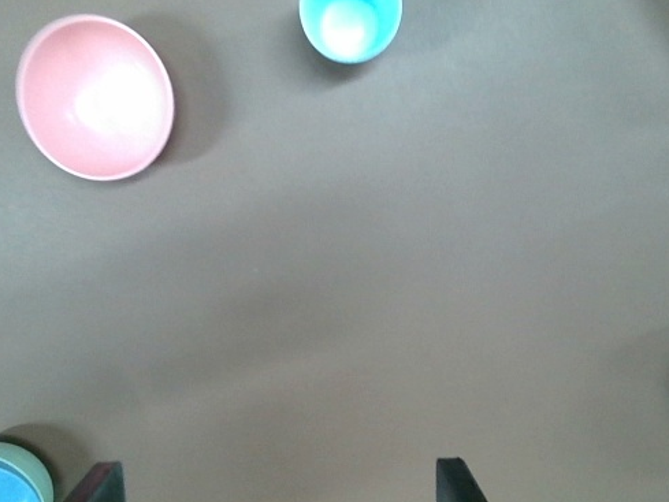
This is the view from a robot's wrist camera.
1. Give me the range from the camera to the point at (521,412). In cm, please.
approximately 56.6 cm
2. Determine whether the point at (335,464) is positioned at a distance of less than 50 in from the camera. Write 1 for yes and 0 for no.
1
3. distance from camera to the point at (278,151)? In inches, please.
approximately 20.0 in
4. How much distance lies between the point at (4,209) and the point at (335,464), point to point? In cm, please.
approximately 44.2 cm
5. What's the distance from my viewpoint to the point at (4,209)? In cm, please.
approximately 52.5 cm
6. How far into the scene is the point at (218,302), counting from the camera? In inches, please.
approximately 21.4 in
